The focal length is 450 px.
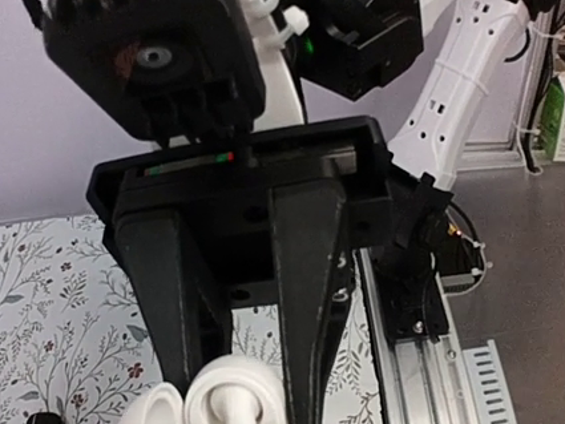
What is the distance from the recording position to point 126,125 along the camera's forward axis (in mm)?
100

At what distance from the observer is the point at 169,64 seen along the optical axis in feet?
0.27

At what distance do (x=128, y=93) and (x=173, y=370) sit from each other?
70mm

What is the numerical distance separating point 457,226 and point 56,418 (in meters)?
0.52

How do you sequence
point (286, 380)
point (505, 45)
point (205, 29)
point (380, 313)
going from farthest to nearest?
point (380, 313)
point (505, 45)
point (286, 380)
point (205, 29)

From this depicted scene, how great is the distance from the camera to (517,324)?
17.69 inches

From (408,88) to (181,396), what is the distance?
57.3 cm

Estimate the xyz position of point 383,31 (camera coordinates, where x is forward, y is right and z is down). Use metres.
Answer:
(0.215, 0.052, -0.091)

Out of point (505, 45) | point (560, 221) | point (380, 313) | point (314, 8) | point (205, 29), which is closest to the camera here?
point (205, 29)

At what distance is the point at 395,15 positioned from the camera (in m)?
0.22

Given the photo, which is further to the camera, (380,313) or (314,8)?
(380,313)

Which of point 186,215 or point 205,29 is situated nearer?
point 205,29

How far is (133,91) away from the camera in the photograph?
88mm

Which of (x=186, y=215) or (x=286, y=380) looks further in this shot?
(x=186, y=215)

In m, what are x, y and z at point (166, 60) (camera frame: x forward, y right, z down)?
(0.081, -0.022, -0.029)

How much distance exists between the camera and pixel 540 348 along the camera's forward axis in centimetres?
42.4

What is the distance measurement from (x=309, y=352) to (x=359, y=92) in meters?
0.16

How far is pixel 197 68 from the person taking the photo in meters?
0.09

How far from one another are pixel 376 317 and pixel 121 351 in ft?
0.95

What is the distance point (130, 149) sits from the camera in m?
0.64

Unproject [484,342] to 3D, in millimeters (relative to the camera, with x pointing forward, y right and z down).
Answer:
(441, 218, 136)

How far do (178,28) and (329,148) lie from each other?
0.08 m

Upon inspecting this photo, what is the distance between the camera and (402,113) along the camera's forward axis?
628mm
